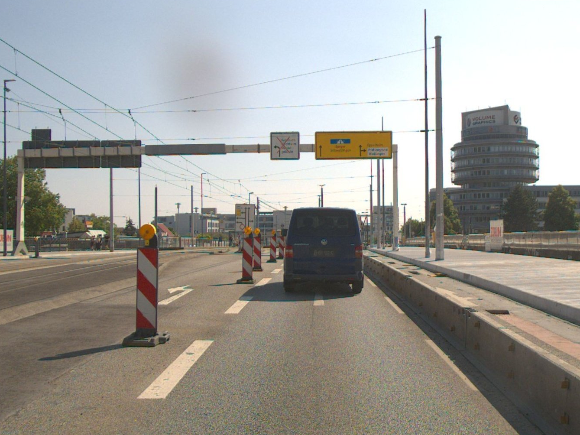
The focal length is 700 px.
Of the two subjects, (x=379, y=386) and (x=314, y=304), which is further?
(x=314, y=304)

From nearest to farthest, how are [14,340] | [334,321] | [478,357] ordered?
[478,357], [14,340], [334,321]

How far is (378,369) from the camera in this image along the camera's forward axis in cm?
748

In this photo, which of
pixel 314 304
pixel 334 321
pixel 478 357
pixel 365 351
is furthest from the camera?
pixel 314 304

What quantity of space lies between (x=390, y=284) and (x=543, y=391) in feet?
41.6

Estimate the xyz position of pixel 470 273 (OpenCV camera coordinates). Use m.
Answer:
(5.45, 1.61, 20.89)

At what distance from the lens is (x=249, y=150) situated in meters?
53.2

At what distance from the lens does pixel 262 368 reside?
7572mm

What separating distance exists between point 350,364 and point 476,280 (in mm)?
13212

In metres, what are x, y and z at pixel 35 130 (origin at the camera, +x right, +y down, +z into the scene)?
(-19.55, -6.40, 55.02)

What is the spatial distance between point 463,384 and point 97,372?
3.76m

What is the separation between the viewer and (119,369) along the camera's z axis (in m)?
7.47

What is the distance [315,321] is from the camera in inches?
443

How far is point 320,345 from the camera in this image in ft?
29.7

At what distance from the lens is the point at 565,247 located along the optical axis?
30189mm

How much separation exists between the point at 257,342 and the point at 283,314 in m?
2.94

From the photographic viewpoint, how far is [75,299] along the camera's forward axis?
1391 cm

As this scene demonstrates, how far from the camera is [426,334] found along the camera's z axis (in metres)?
9.93

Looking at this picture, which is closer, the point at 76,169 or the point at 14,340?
the point at 14,340

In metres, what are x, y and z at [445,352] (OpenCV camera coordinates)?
(1.91, 1.58, 8.54)

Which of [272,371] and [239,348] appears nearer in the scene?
[272,371]

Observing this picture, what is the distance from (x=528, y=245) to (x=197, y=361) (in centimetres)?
3108

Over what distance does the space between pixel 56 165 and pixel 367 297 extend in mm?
44745
